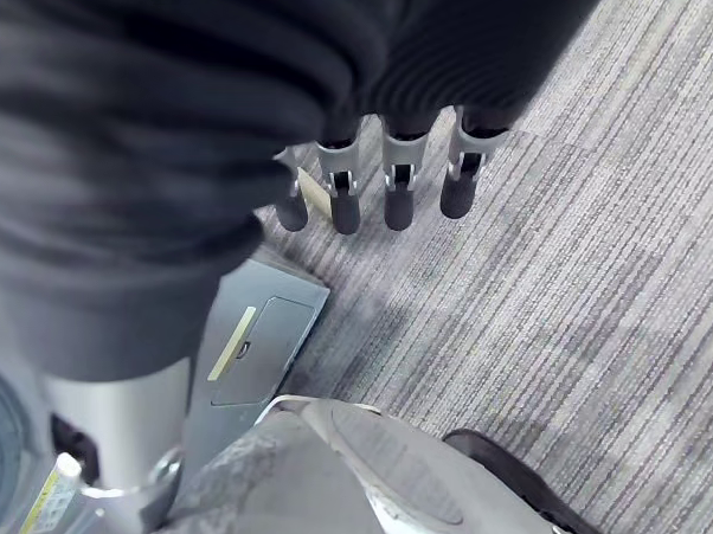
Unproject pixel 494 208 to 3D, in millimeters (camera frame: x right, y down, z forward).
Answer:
(159, -67, 448)

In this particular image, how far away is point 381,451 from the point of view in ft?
0.48

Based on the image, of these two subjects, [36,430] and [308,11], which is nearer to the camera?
[308,11]

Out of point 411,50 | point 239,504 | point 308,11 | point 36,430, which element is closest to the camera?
point 308,11

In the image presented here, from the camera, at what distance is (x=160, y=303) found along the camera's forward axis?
0.06 meters

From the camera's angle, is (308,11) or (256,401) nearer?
(308,11)

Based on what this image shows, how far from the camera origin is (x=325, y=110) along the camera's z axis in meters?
0.06

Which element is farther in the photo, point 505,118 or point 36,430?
point 36,430

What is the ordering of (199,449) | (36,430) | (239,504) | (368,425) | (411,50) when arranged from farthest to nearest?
(199,449) > (36,430) > (368,425) > (239,504) > (411,50)

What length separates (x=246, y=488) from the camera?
9.7 cm

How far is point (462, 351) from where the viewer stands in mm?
418

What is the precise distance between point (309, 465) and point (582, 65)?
0.52m

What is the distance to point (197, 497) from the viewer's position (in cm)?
9.1

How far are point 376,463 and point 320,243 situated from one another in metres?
0.40

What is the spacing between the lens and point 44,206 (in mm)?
46

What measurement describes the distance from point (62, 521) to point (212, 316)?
0.21 meters

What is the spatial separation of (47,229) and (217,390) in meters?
0.39

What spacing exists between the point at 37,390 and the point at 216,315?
0.479 feet

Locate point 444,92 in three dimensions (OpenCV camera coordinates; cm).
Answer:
(1.9, -3.8, 8.5)

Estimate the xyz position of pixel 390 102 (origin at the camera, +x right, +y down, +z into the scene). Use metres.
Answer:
(0.007, -0.037, 0.085)

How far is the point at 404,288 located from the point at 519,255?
13.0cm

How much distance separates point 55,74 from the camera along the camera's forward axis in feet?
0.13

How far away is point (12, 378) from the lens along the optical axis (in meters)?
0.24
